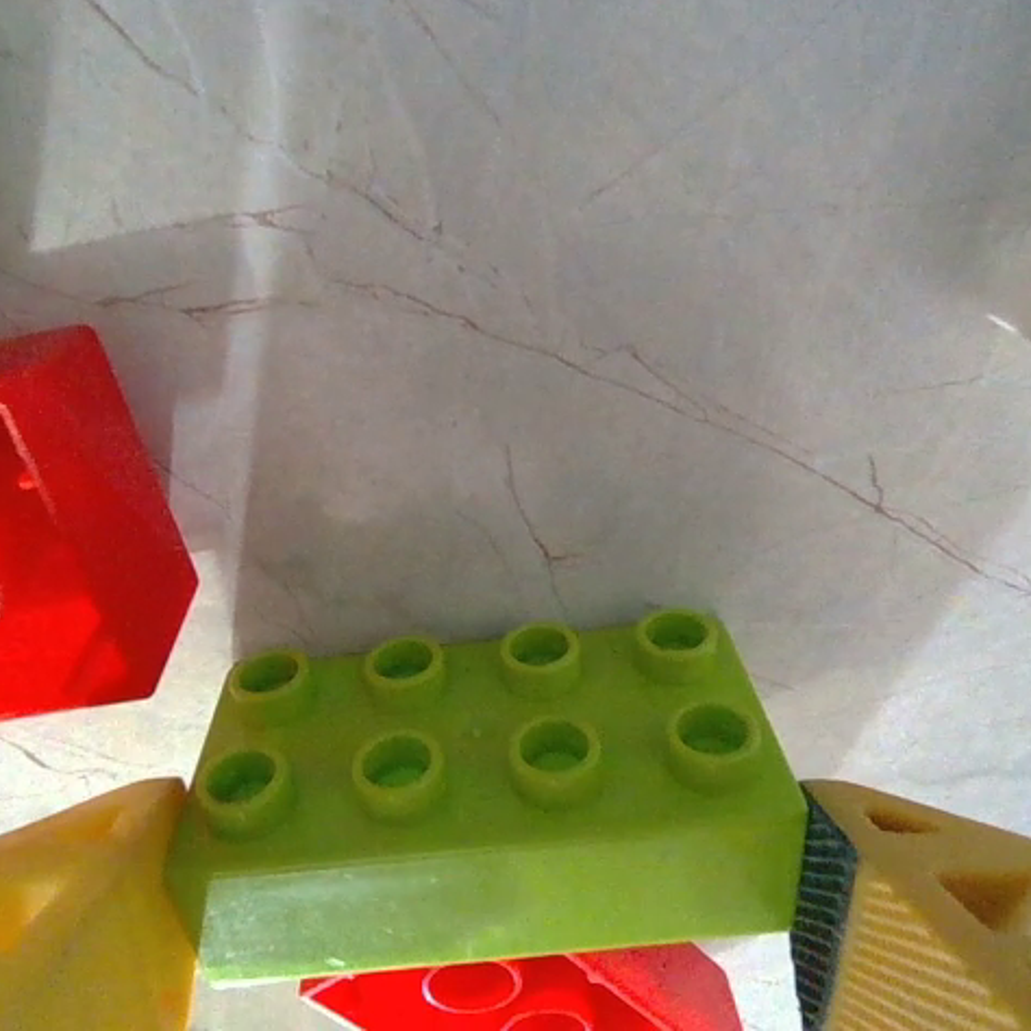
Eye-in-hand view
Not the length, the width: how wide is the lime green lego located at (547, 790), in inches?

1.4 in

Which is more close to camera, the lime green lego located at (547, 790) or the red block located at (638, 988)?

the lime green lego

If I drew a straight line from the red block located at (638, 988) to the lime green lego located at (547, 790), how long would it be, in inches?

1.9 in

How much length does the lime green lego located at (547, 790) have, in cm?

6.2 cm

